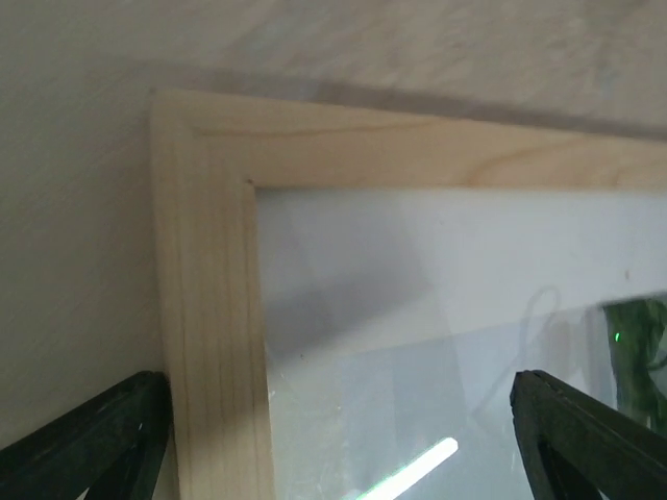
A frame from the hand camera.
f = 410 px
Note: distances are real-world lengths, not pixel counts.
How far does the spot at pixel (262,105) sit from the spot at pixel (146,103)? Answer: 0.028 m
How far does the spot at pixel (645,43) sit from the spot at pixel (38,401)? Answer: 0.285 m
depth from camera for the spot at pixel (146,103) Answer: 0.098 m
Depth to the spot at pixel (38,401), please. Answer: 0.087 m
